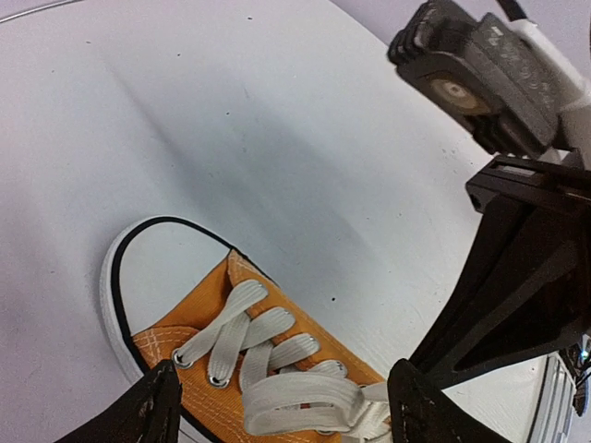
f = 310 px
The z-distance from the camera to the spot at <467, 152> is 42 cm.
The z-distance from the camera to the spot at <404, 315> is 22 cm.
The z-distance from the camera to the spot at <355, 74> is 38 cm.
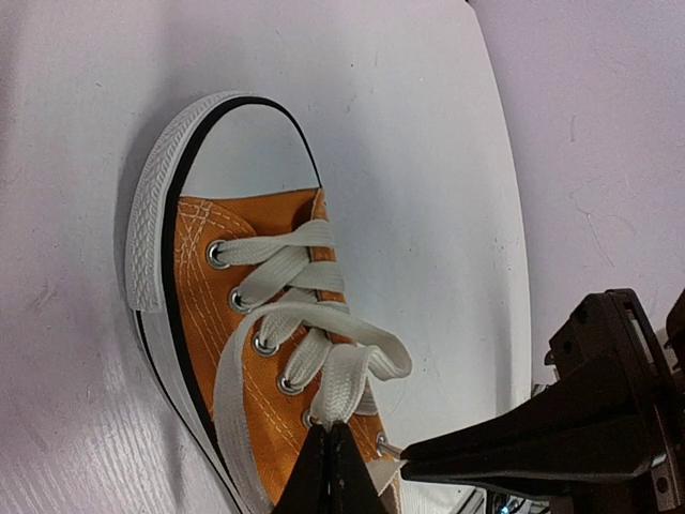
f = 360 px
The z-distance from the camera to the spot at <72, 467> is 10 cm.
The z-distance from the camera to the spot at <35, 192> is 10 cm.
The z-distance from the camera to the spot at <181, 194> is 11 cm.
